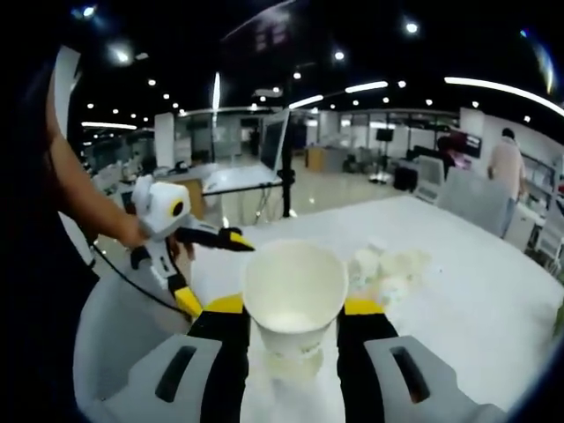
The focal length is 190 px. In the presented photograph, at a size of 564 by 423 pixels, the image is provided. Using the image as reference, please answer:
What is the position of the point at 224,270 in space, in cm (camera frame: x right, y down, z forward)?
(-16.2, 14.0, 42.2)

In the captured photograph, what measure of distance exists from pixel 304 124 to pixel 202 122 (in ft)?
11.526

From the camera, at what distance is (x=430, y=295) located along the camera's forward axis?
1.023ft

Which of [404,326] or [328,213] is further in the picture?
[328,213]

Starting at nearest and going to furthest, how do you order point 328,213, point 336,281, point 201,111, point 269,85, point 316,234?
point 336,281, point 316,234, point 328,213, point 269,85, point 201,111

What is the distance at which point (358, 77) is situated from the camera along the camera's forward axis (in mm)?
3480

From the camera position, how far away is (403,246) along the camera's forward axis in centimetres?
51.3

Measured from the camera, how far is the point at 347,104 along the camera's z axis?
505.5 centimetres

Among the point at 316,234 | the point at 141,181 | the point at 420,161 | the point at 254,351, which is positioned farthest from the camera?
the point at 420,161

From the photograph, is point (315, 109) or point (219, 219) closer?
point (219, 219)

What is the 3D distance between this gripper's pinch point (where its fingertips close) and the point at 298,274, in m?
0.032

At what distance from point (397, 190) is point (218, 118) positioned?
5.903 meters

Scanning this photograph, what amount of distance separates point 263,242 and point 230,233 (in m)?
0.253

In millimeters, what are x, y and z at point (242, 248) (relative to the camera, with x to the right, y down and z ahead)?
(-81, 58, 308)

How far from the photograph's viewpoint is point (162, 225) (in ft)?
0.641

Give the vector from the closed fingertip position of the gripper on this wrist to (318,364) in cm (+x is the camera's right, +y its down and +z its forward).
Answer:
(2.0, 11.2, 2.8)

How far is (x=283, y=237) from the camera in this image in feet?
1.899

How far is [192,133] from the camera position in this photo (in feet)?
17.871

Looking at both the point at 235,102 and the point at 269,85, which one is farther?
the point at 235,102

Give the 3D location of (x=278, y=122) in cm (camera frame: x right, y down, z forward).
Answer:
(-4.6, -33.9, 63.1)

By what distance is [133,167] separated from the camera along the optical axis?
4.227 m

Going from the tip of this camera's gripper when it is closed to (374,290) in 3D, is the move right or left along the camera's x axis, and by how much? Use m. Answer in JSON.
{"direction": "right", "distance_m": 0.149}

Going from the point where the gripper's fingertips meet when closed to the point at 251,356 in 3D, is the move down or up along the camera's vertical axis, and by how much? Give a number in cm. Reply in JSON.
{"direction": "down", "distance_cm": 16.9}

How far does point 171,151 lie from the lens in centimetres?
542.6

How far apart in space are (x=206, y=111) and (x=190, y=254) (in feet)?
21.917

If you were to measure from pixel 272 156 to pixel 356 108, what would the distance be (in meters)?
5.762

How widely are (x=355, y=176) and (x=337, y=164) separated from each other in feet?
2.088
